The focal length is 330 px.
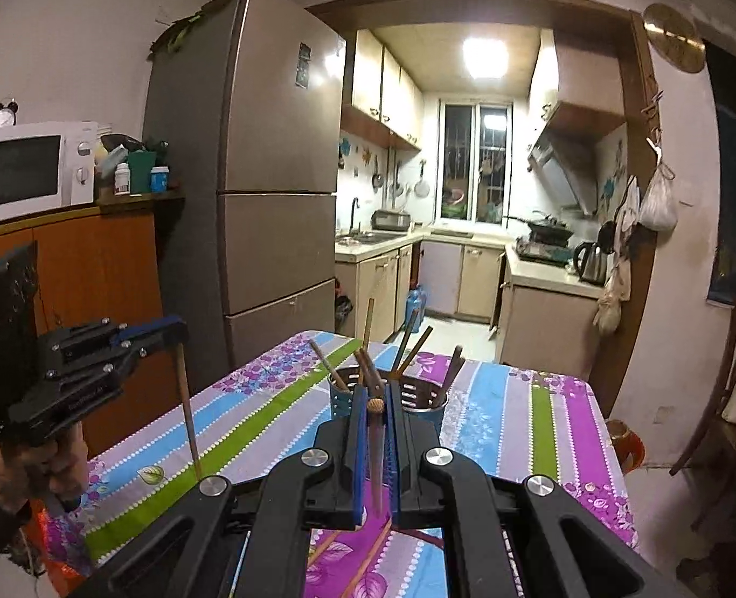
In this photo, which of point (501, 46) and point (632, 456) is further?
point (501, 46)

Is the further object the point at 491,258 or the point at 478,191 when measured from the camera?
the point at 478,191

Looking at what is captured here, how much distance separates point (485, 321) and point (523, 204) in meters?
1.26

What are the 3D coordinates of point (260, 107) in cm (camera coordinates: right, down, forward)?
(-31.5, -55.9, 81.7)

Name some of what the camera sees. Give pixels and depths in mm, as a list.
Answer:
- utensil holder (424, 404): 375 mm

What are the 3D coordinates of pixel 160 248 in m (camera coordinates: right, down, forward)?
(-0.753, -0.185, 1.025)

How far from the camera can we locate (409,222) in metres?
3.17

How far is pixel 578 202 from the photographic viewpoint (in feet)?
5.68

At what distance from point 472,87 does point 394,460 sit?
3.54 meters

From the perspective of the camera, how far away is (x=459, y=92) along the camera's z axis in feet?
9.55

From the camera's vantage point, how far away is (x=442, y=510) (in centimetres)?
6.5

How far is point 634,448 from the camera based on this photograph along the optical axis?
942mm

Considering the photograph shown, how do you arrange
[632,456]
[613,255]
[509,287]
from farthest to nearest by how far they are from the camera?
[509,287], [613,255], [632,456]

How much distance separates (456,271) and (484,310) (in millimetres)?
462

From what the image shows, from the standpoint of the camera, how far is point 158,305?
906 millimetres

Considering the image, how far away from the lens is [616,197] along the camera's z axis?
1346 millimetres

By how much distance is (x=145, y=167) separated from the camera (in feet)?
2.48

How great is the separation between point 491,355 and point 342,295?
131.7cm
